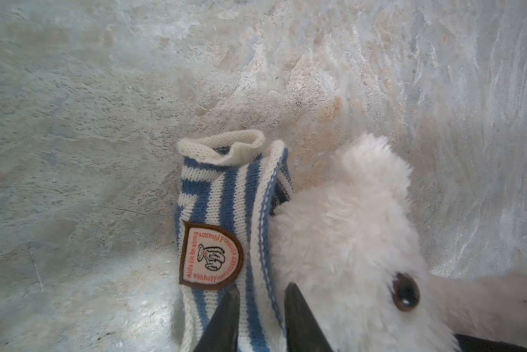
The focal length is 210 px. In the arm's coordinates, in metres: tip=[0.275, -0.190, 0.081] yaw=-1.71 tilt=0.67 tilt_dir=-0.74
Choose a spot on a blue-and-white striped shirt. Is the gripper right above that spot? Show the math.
Blue-and-white striped shirt: pixel (227, 200)
Spot straight below the gripper: (218, 250)
Offset right in the image ≈ -0.008 m (measured in the arm's xy plane; from this camera angle, the point appears right of the landing spot)
Offset up in the image ≈ 0.037 m
Image right, in the arm's axes = (cos(yaw), sin(yaw)) = (cos(-1.71), sin(-1.71)) = (-0.139, -0.990)
Image up, in the arm's axes = (-sin(yaw), cos(yaw)) = (0.990, -0.139)
Move = offset right × image right + offset up × image up = -0.008 × (-0.139, -0.990) + 0.037 × (0.990, -0.139) = (0.038, 0.003) m
New position = tip + move = (0.275, -0.190) + (0.038, 0.003) = (0.313, -0.187) m
Distance to move = √(0.038² + 0.003²) = 0.038 m
Lined up (within 0.02 m)? 0.038 ≥ 0.02, so no
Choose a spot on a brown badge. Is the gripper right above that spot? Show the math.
Brown badge: pixel (210, 256)
Spot straight below the gripper: (218, 250)
Offset right in the image ≈ -0.017 m
Offset up in the image ≈ 0.011 m (measured in the arm's xy plane; from this camera angle, the point appears below the landing spot)
Image right, in the arm's axes = (cos(yaw), sin(yaw)) = (cos(-1.71), sin(-1.71)) = (-0.139, -0.990)
Image up, in the arm's axes = (-sin(yaw), cos(yaw)) = (0.990, -0.139)
Move = offset right × image right + offset up × image up = -0.017 × (-0.139, -0.990) + 0.011 × (0.990, -0.139) = (0.013, 0.015) m
New position = tip + move = (0.275, -0.190) + (0.013, 0.015) = (0.288, -0.175) m
Distance to move = √(0.013² + 0.015²) = 0.01985 m
Lined up (within 0.02 m)? 0.01985 < 0.02, so yes
